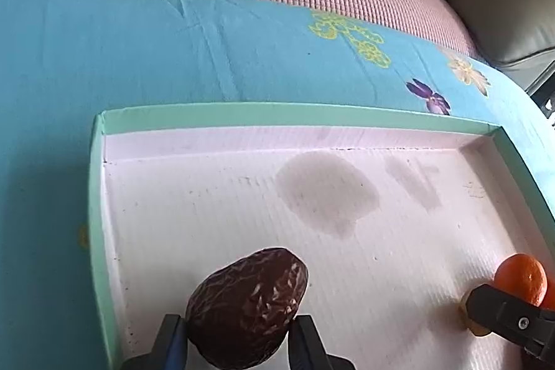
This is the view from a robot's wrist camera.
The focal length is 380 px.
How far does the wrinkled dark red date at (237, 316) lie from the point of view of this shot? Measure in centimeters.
11 cm
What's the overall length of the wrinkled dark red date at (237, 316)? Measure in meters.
0.04 m
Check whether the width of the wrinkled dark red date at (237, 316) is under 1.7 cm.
nope
